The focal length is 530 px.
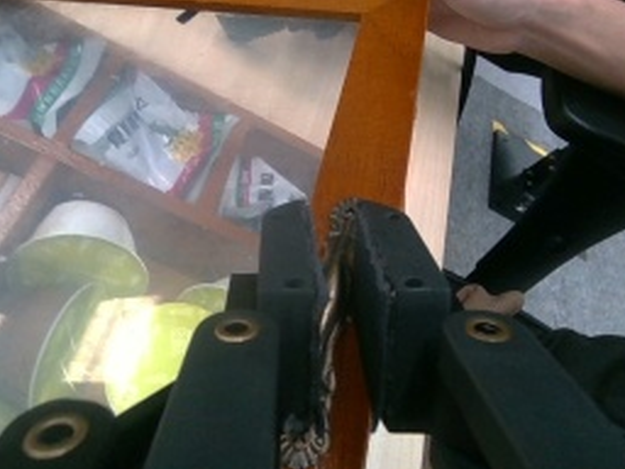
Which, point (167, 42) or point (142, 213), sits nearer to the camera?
point (142, 213)

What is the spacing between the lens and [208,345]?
0.070 m

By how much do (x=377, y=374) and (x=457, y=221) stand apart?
1370mm

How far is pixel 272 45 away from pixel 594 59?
259 mm

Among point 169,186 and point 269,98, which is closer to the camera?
point 169,186

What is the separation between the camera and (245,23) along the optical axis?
22.4 centimetres

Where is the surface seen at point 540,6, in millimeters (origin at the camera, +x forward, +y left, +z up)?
(337, -144, 145)

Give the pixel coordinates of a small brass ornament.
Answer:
(325, 323)

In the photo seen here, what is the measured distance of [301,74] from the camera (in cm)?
20.6

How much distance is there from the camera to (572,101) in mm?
384

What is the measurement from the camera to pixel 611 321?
1480 mm

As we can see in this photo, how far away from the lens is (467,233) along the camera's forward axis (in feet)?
4.616

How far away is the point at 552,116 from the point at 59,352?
1.204 feet

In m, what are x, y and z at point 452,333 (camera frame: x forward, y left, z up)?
(0.074, -0.019, -0.013)

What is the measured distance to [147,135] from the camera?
190 mm

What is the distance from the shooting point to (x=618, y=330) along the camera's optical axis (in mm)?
1476

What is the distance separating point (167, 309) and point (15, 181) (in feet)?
0.245
